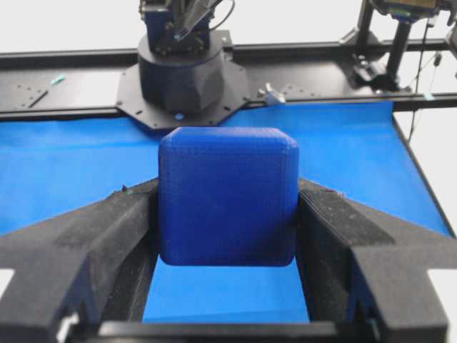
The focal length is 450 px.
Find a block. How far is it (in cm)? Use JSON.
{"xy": [227, 196], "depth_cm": 13.8}
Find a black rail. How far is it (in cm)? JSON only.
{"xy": [65, 64], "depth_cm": 76.6}
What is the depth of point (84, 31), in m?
0.858
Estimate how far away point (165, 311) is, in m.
0.479
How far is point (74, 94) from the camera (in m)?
0.709
